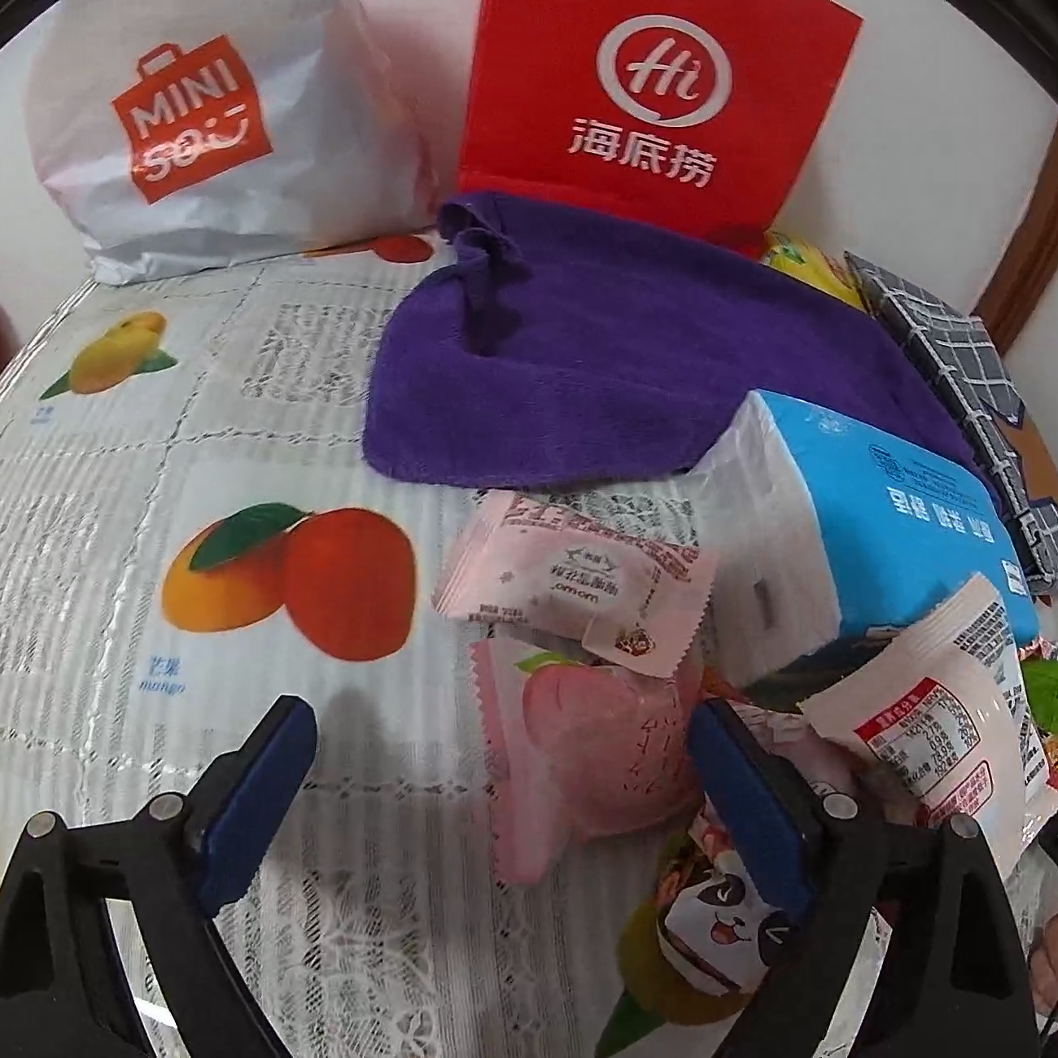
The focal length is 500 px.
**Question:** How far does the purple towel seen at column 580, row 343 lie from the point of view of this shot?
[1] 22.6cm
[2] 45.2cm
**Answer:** [1] 22.6cm

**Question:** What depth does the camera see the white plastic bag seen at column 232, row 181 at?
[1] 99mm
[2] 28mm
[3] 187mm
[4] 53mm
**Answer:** [3] 187mm

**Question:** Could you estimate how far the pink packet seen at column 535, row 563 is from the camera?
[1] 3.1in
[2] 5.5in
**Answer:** [2] 5.5in

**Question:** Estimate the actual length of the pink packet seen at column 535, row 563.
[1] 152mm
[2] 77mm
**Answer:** [2] 77mm

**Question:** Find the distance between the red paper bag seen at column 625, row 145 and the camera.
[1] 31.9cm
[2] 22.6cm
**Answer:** [2] 22.6cm

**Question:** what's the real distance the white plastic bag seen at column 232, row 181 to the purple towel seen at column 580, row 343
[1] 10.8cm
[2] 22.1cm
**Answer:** [2] 22.1cm

